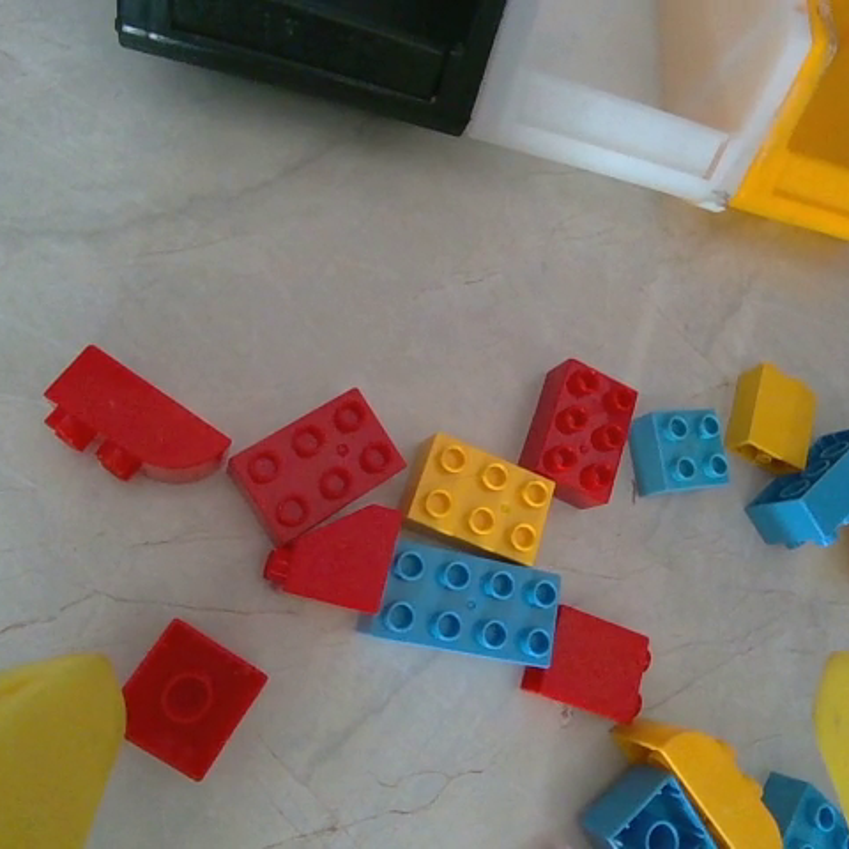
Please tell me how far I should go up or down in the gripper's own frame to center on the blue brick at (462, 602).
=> 7.8 cm down
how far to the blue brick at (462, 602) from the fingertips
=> 13.5 cm
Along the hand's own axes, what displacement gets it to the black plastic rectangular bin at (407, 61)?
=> 1.9 cm left, 8.1 cm up, 20.5 cm forward
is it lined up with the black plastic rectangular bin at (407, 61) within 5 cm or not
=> No
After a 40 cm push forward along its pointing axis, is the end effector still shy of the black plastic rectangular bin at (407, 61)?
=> No
